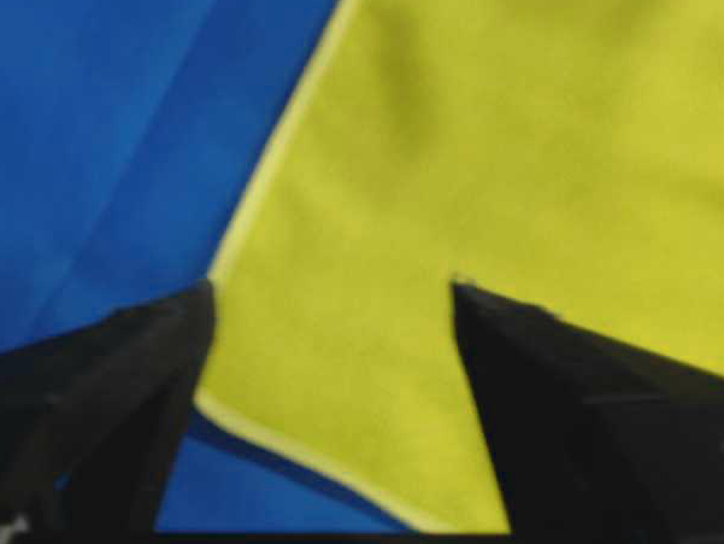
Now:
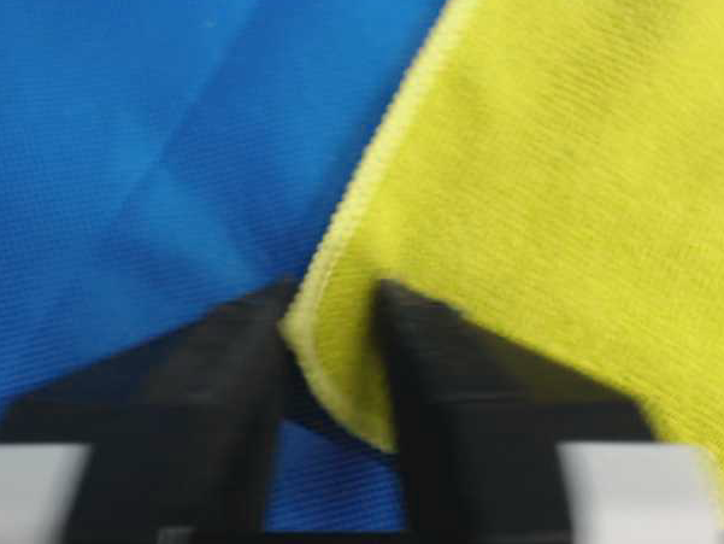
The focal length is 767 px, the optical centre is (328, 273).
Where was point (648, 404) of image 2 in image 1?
moved
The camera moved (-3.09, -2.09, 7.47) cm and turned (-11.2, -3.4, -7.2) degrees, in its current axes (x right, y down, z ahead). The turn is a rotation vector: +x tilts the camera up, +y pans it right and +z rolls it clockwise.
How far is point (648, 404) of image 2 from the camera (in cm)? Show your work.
In image 1: it moved, so can't triangulate
Estimated depth ≈ 9.3 cm
